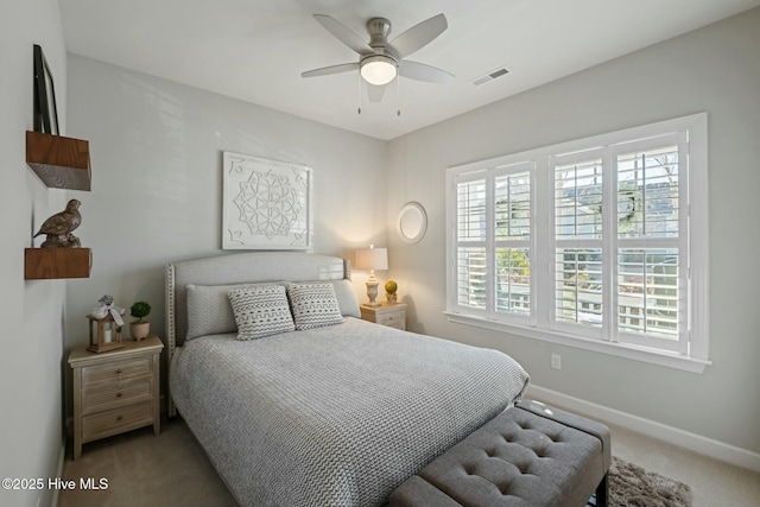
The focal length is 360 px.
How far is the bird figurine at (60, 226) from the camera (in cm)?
136.7
